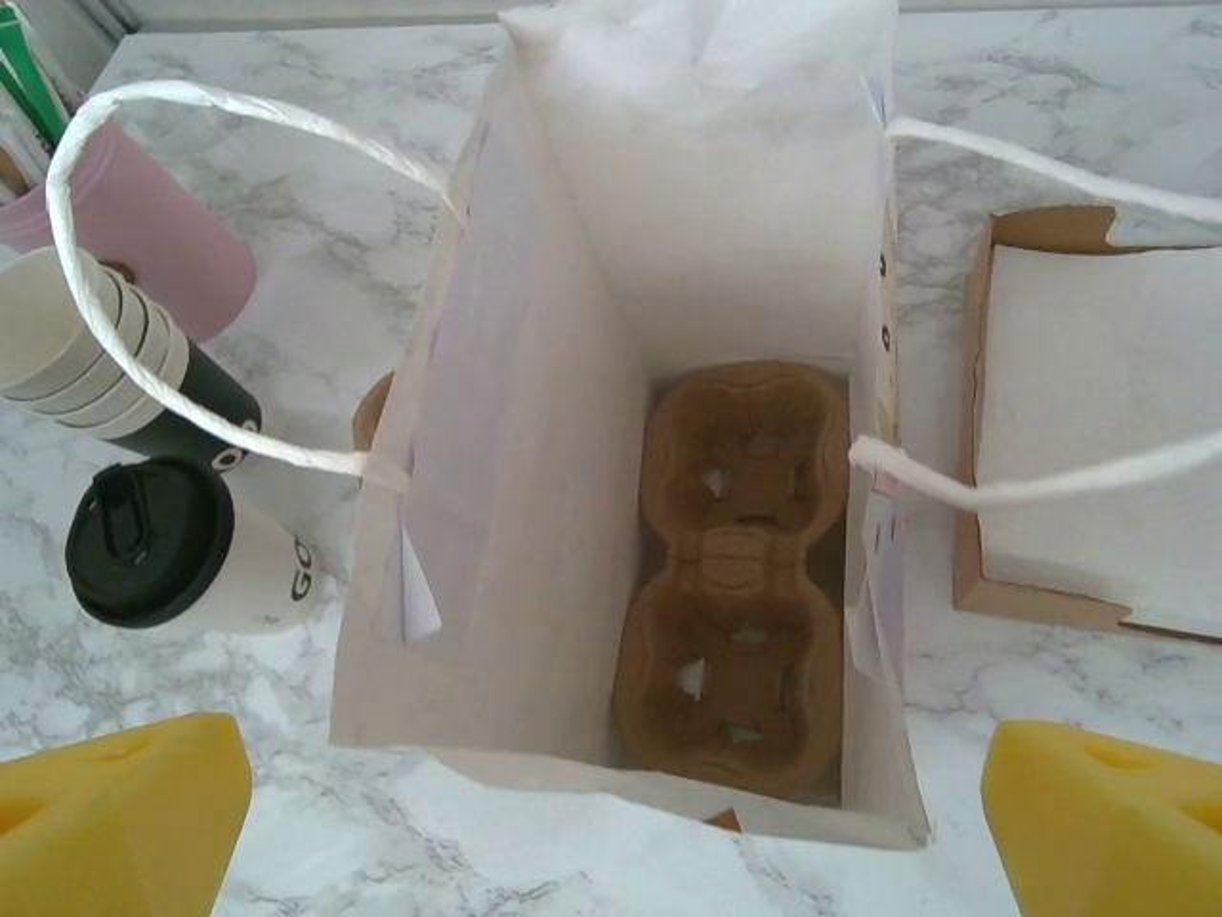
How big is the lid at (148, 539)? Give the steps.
Physical span ≈ 8.5 cm
Opposite edges: (121, 624), (176, 458)
Span in the image = sqrt((176 - 121)^2 + (624 - 458)^2) = 175 px
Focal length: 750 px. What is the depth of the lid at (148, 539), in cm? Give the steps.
Depth = focal length * physical span / span in the image = 750 * 8.5 / 175 = 36.4 cm
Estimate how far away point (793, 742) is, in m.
0.35
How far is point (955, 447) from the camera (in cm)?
41.1
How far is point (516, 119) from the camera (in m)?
0.23
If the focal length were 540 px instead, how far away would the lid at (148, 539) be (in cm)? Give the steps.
Depth = focal length * physical span / span in the image = 540 * 8.5 / 175 = 26.2 cm
